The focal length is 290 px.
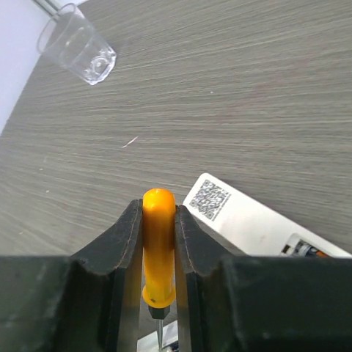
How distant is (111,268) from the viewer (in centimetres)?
6.6

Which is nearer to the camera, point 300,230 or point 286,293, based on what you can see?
point 286,293

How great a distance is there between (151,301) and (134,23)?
0.428m

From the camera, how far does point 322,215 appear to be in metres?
0.199

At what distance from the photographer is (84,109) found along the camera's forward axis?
1.435ft

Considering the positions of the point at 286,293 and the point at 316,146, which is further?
the point at 316,146

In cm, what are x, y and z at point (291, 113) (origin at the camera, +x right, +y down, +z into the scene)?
(9.5, -5.2, 23.9)

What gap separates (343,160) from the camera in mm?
204

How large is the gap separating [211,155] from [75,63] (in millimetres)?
265

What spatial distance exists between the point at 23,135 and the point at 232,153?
443mm

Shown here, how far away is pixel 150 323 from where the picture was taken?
0.785 feet

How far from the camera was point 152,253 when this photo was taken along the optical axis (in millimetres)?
137

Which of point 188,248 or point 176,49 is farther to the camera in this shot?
point 176,49

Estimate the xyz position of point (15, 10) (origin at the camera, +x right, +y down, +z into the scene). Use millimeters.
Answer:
(-376, -386, 648)

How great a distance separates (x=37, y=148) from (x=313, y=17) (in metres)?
0.433

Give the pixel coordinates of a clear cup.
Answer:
[79, 53]

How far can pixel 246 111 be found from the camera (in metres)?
0.266

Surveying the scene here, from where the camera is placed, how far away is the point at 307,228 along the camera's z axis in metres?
0.200
